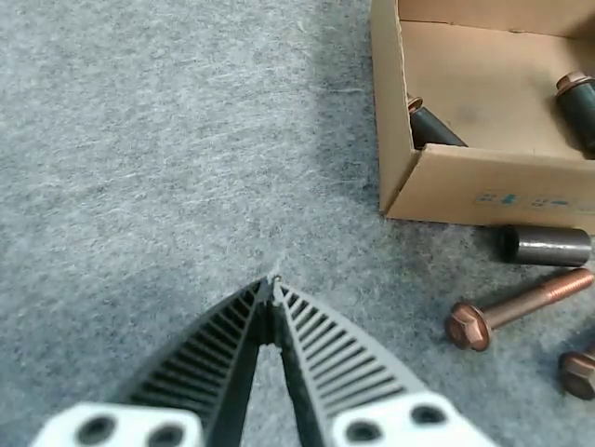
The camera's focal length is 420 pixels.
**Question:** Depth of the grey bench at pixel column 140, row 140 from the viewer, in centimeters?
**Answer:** 21.5

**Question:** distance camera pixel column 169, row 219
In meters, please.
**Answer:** 0.195

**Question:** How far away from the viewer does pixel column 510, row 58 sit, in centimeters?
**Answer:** 25.6

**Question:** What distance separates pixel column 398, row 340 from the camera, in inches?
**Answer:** 6.9

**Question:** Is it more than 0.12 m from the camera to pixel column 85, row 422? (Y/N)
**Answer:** N.

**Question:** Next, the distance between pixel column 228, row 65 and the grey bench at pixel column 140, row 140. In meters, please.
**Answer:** 0.068

